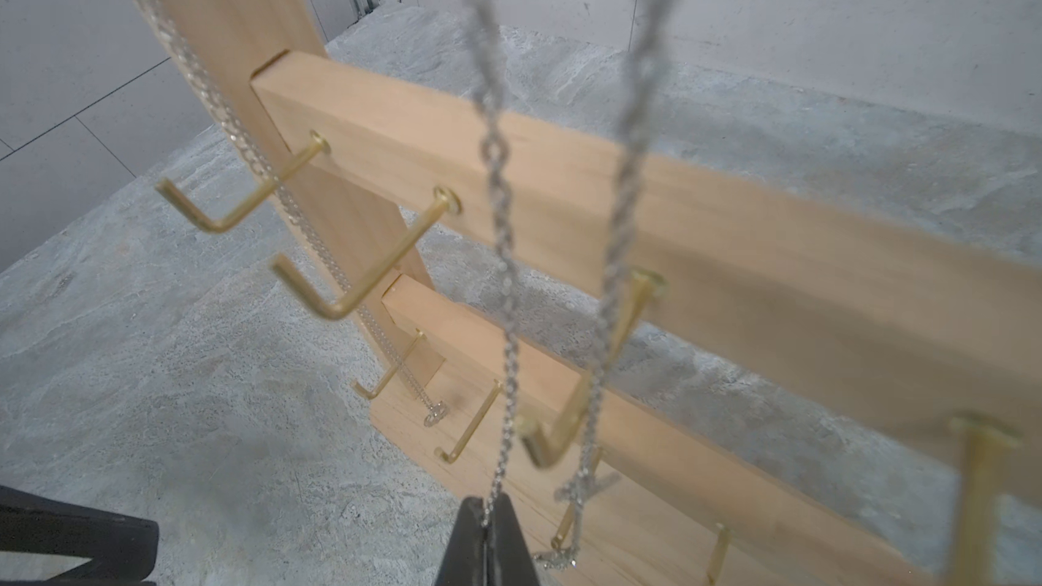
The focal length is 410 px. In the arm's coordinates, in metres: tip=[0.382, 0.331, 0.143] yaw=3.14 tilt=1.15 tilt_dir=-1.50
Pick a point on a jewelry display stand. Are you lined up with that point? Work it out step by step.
Jewelry display stand: pixel (741, 255)
Going straight down, the gripper lands at: (527, 576)
Offset right in the picture ≈ 0.044 m
Offset up in the picture ≈ 0.016 m
Picture right, in the arm's axes = (cos(yaw), sin(yaw)) = (cos(3.14), sin(3.14)) = (-1.000, 0.002)
Picture up, in the arm's axes = (-sin(yaw), cos(yaw)) = (-0.002, -1.000)
Move = offset right × picture right + offset up × picture up = 0.044 × (-1.000, 0.002) + 0.016 × (-0.002, -1.000) = (-0.044, -0.016) m
Target = tip + move = (0.382, 0.331) + (-0.044, -0.016) = (0.338, 0.315) m
Distance to move = √((-0.044)² + (-0.016)²) = 0.047 m
Lined up (within 0.02 m)? 0.047 ≥ 0.02, so no
